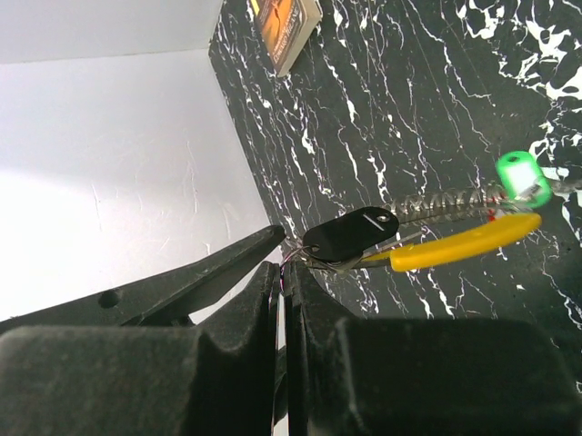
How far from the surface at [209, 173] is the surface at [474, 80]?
Approximately 602 millimetres
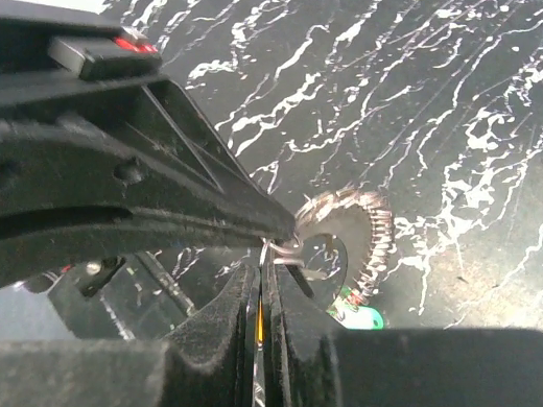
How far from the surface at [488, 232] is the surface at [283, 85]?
Approximately 270 millimetres
